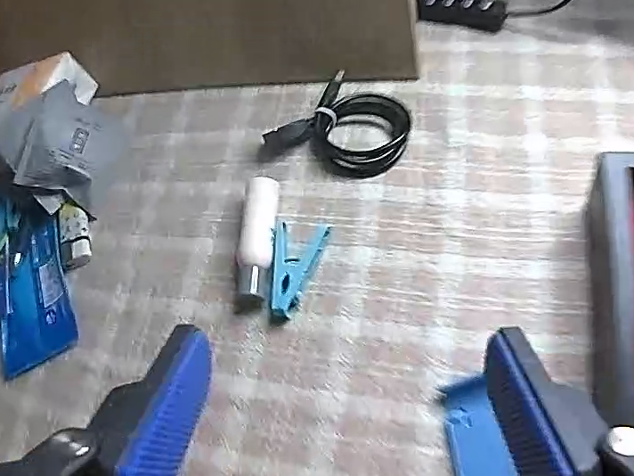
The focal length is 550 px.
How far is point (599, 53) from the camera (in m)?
0.344
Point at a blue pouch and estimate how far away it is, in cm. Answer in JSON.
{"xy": [35, 331], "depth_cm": 31.2}
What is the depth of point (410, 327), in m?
0.276
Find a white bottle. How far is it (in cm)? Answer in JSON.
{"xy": [263, 194], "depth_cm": 31.5}
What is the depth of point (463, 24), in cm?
37.7
